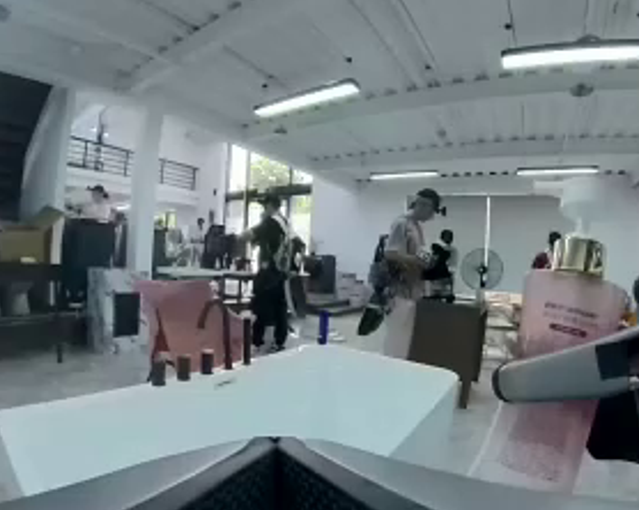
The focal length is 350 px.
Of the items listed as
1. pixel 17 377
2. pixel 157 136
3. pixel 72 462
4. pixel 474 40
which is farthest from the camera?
pixel 157 136

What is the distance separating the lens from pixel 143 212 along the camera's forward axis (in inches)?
140.97

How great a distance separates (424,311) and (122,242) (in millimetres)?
3424

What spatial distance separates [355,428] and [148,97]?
393.8cm

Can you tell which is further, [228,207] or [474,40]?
[228,207]

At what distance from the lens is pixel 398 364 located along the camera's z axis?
1.586 metres

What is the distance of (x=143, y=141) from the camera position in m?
3.545

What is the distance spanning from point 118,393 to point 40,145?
13.627 ft

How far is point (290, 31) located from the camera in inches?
106.19

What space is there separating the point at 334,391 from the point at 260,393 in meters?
0.456

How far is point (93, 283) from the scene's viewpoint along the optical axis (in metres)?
2.977

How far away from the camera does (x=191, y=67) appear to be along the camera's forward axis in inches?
127.07

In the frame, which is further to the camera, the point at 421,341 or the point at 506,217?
the point at 506,217

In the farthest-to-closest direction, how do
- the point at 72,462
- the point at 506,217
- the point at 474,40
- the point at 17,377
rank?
1. the point at 506,217
2. the point at 474,40
3. the point at 17,377
4. the point at 72,462

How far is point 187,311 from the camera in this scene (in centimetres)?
191.9

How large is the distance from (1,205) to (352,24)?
15.696ft

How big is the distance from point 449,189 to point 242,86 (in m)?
3.918

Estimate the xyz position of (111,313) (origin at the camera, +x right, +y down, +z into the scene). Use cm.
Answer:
(-192.8, 55.2, 285.1)

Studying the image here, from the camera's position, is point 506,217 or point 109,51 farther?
point 506,217

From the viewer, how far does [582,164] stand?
4.591 meters

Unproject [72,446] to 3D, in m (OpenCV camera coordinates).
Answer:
(-0.669, 0.539, 0.737)

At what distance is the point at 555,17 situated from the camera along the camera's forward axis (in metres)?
2.163

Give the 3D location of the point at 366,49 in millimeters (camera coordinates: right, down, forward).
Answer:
(470, -1887, 2953)
